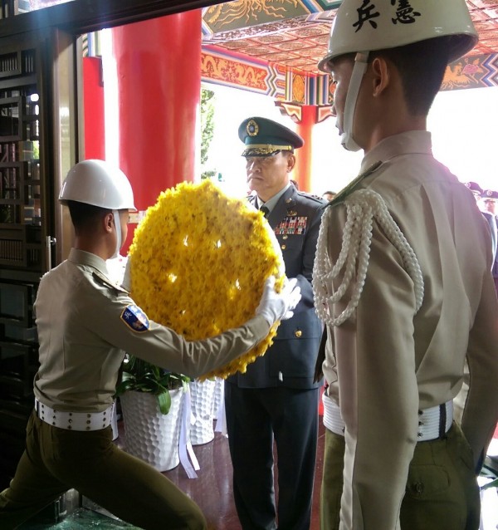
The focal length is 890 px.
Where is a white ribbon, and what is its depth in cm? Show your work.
Location: (186, 439)
Edge pixels: (187, 385), (189, 478)
Apparent size = sqrt((189 - 187)^2 + (478 - 385)^2) = 93 px
Actual size: about 45.6 cm
Distance from the camera = focal length * actual size / apparent size = 890 * 45.6 / 93 = 436.4 cm
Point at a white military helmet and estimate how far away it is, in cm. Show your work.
Location: (98, 186)
Edge pixels: (65, 179), (132, 193)
Apparent size = sqrt((132 - 65)^2 + (193 - 179)^2) = 68 px
Actual size: about 24.5 cm
Distance from the camera = focal length * actual size / apparent size = 890 * 24.5 / 68 = 320.7 cm
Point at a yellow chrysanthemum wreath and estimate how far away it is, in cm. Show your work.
Location: (204, 264)
Edge pixels: (178, 184), (237, 370)
Apparent size = sqrt((237 - 178)^2 + (370 - 184)^2) = 195 px
Actual size: about 69.5 cm
Distance from the camera = focal length * actual size / apparent size = 890 * 69.5 / 195 = 317.2 cm
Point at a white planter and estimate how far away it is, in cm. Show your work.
Location: (152, 428)
Edge pixels: (140, 392), (166, 470)
Apparent size = sqrt((166 - 140)^2 + (470 - 392)^2) = 82 px
Actual size: about 41.2 cm
Distance from the camera = focal length * actual size / apparent size = 890 * 41.2 / 82 = 447.2 cm
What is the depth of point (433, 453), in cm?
225.1
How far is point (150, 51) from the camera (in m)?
5.177
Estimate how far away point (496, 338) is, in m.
2.345
